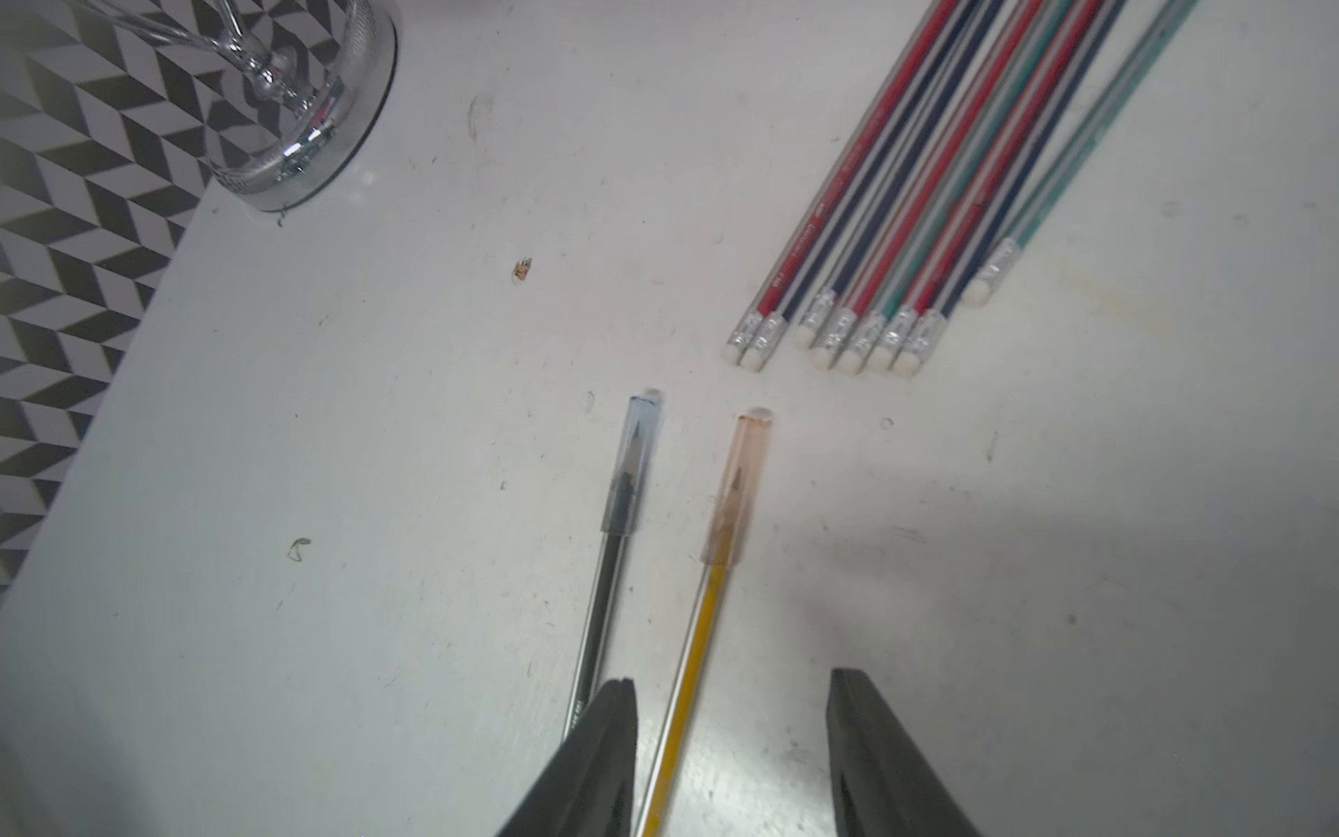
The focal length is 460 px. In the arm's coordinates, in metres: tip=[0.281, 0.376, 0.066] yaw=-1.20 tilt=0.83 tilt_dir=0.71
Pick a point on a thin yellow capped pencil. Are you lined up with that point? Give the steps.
Thin yellow capped pencil: at (702, 636)
Where the gripper would land if lowered straight down: (765, 671)
Error right in the picture ≈ -0.020 m
Error up in the picture ≈ 0.009 m
Picture right, in the arm's axes = (cos(yaw), sin(yaw)) = (cos(-1.20), sin(-1.20)) = (0.362, -0.932)
Picture up, in the arm's axes = (-sin(yaw), cos(yaw)) = (0.932, 0.362)
Move = error right × picture right + error up × picture up = -0.020 × (0.362, -0.932) + 0.009 × (0.932, 0.362) = (0.001, 0.022) m
Target = tip + move = (0.281, 0.376) + (0.001, 0.022) = (0.282, 0.398) m
Distance to move = √(0.001² + 0.022²) = 0.022 m
Lined up (within 0.02 m)? 0.022 ≥ 0.02, so no
